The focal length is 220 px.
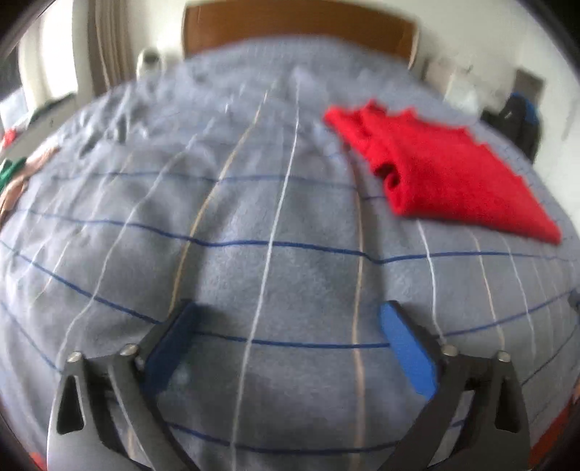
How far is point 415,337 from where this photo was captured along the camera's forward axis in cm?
6.5

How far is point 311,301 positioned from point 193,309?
5.0cm

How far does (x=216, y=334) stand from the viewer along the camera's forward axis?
8.0cm

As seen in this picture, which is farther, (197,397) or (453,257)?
(453,257)

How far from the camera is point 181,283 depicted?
3.62 inches

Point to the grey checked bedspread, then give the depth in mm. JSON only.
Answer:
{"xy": [254, 236], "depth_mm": 111}

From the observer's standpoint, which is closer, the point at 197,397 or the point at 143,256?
the point at 197,397

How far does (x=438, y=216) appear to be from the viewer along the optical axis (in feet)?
0.415

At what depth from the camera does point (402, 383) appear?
0.068 metres

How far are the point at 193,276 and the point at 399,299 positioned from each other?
0.311 ft

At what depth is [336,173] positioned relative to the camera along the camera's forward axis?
15.2 centimetres

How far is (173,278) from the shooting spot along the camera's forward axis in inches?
3.67

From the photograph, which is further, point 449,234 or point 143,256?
point 449,234

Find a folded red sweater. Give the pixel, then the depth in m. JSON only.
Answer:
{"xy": [442, 174], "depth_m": 0.143}

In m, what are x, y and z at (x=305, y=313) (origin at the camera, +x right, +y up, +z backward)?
(0.007, -0.029, -0.087)

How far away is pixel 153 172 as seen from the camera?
0.145m

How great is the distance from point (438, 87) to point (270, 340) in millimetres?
1906

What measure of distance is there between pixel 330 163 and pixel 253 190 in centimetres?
6.6

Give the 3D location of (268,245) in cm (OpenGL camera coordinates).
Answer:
(-0.9, -0.3, -10.8)
